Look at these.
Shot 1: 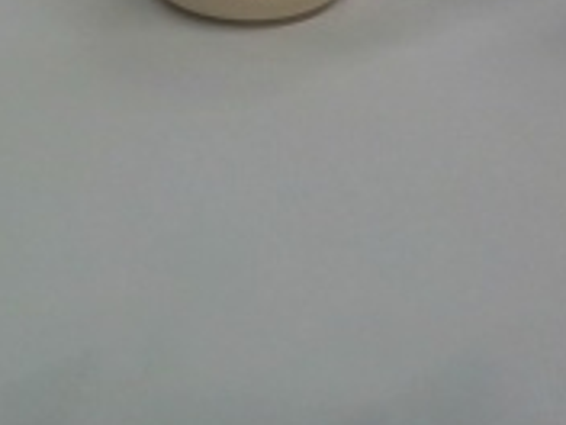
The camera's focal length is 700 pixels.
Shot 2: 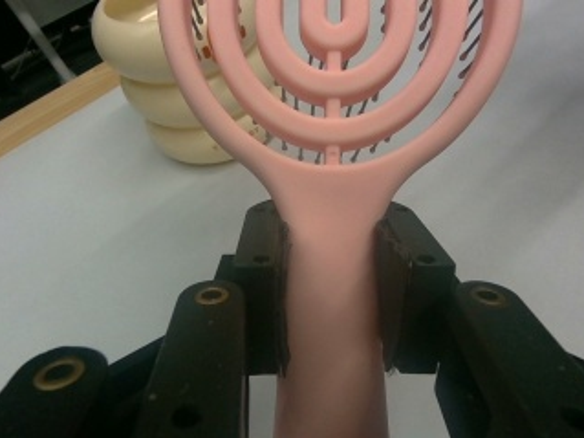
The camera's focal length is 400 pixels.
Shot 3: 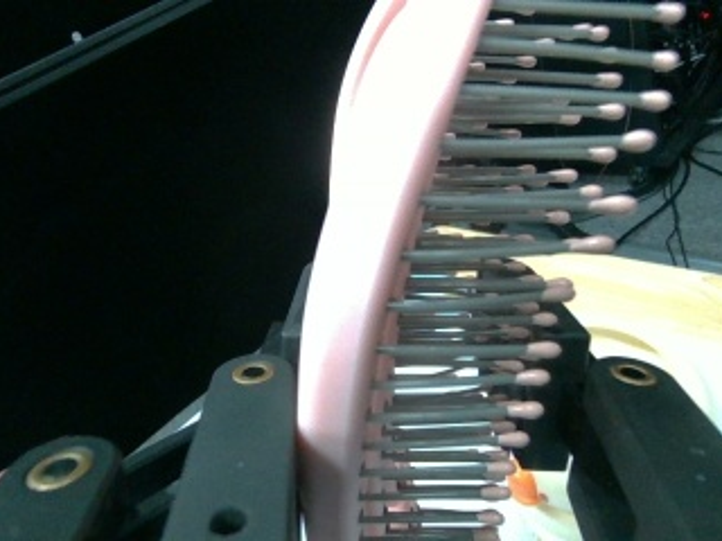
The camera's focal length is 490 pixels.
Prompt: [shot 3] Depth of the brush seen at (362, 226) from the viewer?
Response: 61 mm

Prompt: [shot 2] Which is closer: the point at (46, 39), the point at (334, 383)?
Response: the point at (334, 383)

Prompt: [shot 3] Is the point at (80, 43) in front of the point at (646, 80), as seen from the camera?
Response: yes

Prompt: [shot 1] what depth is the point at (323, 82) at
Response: 282 mm

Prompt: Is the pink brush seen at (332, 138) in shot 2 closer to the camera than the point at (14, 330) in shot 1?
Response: yes

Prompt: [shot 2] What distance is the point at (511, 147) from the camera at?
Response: 238 mm

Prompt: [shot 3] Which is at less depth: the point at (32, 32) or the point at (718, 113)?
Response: the point at (32, 32)

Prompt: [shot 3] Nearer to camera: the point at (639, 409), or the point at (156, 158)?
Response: the point at (639, 409)

